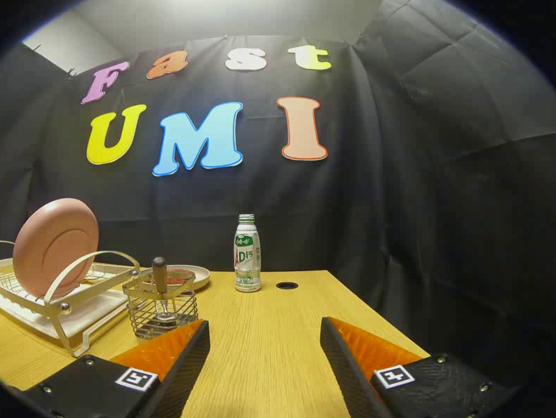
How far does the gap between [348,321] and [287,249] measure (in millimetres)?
424

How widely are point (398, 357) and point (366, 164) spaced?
31.30 inches

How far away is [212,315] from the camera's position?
1.142ft

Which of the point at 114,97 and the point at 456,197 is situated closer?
the point at 456,197

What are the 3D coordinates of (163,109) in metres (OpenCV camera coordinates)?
(-0.447, -0.476, 0.763)

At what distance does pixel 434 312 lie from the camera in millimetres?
485

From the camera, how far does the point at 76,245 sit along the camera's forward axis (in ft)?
0.869

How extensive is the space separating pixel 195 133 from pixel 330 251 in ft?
2.188

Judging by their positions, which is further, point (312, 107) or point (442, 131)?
point (312, 107)

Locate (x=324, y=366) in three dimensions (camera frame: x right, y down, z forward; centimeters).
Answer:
(5.5, 19.4, 19.1)

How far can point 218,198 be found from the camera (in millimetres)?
724

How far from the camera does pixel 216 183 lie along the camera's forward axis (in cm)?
72.7

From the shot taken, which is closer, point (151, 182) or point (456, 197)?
point (456, 197)

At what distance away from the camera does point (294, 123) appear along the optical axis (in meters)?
0.754

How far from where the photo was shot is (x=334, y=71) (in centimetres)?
81.3

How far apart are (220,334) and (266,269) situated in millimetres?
437

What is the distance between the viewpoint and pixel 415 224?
63.0 cm

